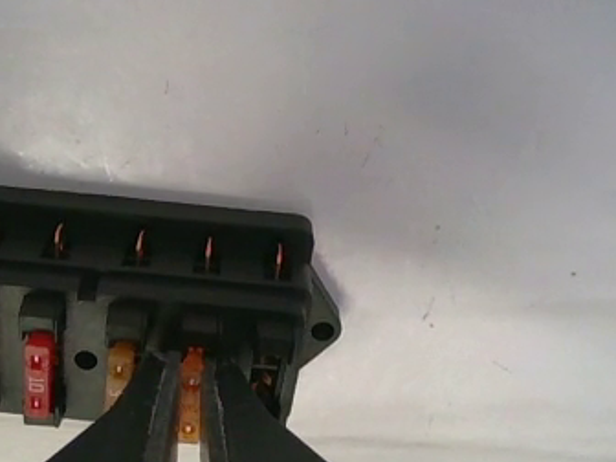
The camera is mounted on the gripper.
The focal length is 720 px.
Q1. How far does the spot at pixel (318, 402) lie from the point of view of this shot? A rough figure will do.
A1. 19 centimeters

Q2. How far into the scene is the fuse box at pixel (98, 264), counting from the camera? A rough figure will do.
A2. 14 centimeters

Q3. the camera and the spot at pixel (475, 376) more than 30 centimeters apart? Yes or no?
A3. No

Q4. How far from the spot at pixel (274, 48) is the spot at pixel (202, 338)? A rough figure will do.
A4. 6 centimeters

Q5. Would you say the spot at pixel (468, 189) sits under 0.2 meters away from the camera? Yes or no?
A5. Yes

